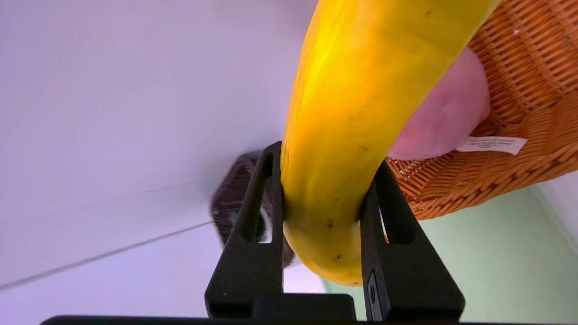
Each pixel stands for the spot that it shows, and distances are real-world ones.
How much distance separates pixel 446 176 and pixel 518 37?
4.89 inches

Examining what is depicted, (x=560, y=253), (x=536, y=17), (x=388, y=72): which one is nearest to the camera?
(x=388, y=72)

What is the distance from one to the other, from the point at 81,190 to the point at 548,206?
524 mm

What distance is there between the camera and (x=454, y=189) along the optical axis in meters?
0.228

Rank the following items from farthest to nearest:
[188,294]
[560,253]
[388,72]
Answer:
1. [188,294]
2. [560,253]
3. [388,72]

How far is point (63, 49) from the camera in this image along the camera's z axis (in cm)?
20.0

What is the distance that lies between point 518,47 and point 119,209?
0.588 metres

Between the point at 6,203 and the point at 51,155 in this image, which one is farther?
the point at 6,203

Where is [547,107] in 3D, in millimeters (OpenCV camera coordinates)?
(201, -45, 227)

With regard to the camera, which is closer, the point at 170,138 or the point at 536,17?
the point at 536,17

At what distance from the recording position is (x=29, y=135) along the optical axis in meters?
0.261

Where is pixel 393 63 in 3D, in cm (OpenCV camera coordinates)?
(2.2, -2.2, 6.3)

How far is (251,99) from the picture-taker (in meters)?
0.351

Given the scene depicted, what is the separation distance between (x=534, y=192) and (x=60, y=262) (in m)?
0.852

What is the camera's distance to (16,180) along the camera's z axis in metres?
0.313

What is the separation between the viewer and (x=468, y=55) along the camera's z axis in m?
0.230

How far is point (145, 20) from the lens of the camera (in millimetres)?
203

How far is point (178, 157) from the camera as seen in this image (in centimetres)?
41.8

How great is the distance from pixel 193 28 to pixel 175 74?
5.3cm

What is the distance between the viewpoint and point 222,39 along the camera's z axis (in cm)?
24.7

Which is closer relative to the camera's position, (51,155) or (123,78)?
(123,78)

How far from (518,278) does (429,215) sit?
0.404 ft

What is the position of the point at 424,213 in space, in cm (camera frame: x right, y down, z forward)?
(11.3, 4.1, 24.7)
